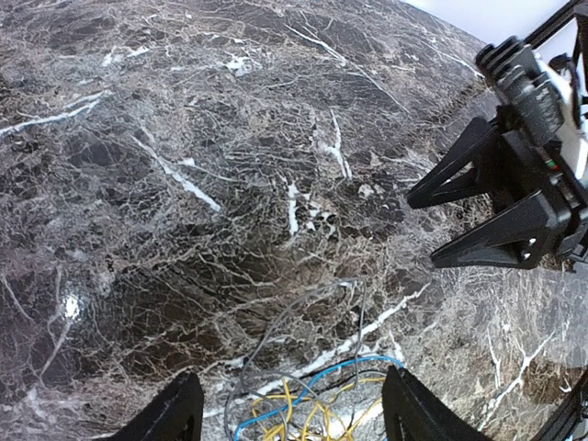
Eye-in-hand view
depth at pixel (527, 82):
9.9 centimetres.
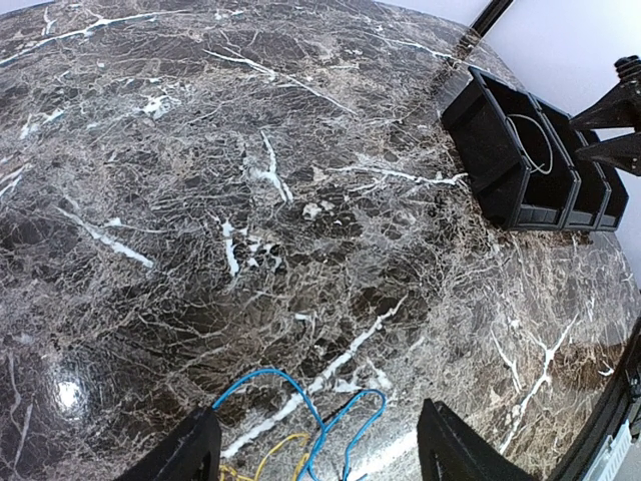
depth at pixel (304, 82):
32.5 centimetres.
